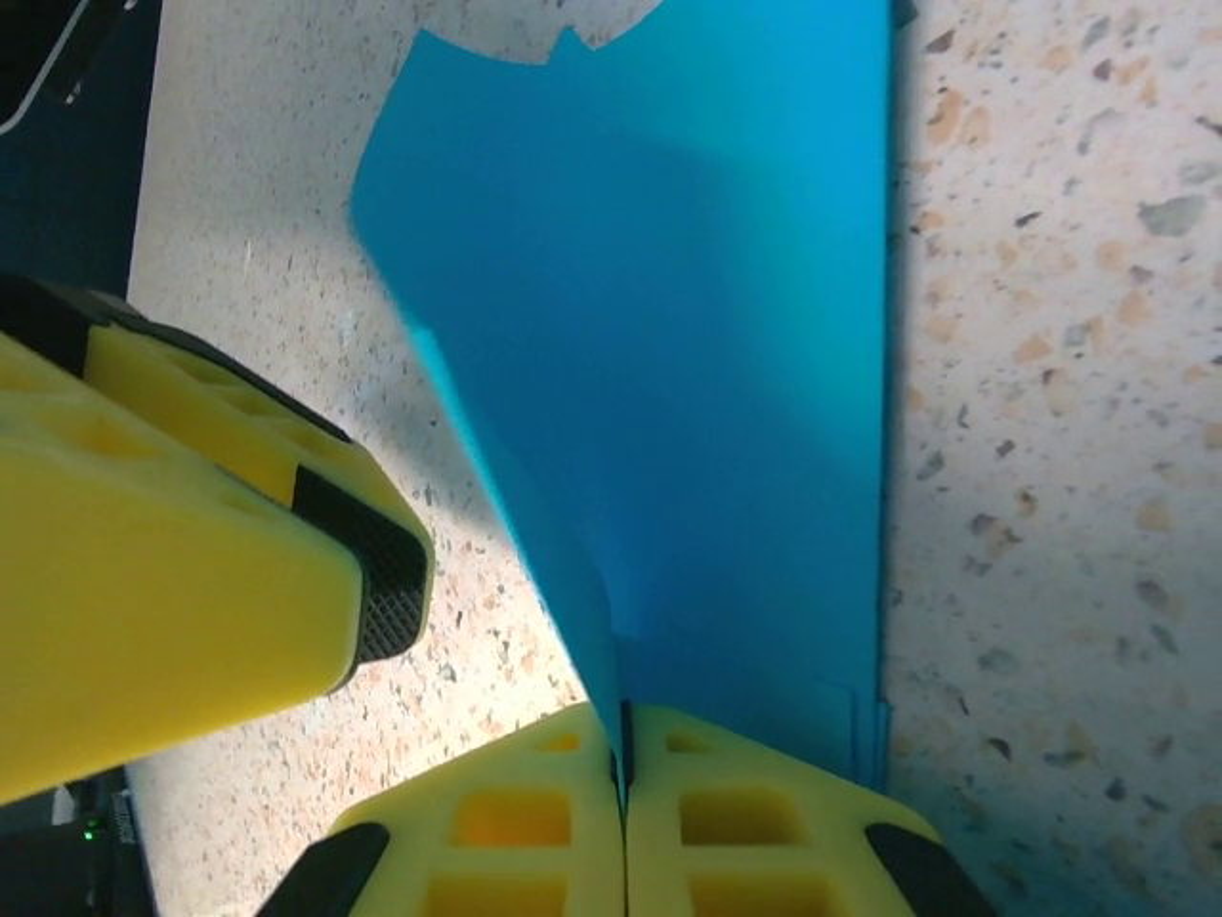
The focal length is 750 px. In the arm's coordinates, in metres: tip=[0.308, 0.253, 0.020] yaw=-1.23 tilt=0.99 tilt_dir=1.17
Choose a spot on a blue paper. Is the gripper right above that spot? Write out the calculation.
Blue paper: pixel (625, 239)
Spot straight below the gripper: (696, 729)
Error right in the image ≈ -0.011 m
Error up in the image ≈ 0.074 m
Image right, in the arm's axes = (cos(yaw), sin(yaw)) = (cos(-1.23), sin(-1.23)) = (0.334, -0.942)
Image up, in the arm's axes = (-sin(yaw), cos(yaw)) = (0.942, 0.334)
Move = error right * image right + error up * image up = -0.011 * (0.334, -0.942) + 0.074 * (0.942, 0.334) = (0.066, 0.035) m
Goal = tip + move = (0.308, 0.253) + (0.066, 0.035) = (0.374, 0.288) m
Distance to move = sqrt(0.066^2 + 0.035^2) = 0.075 m
Lined up (within 0.02 m)? 0.075 >= 0.02, so no
